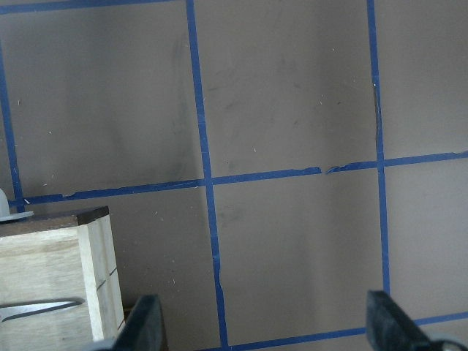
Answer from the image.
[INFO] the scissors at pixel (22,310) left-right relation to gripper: left
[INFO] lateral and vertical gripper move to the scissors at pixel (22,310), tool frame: left by 0.222 meters / down by 0.090 meters
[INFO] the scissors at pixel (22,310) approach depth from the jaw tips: 0.159 meters
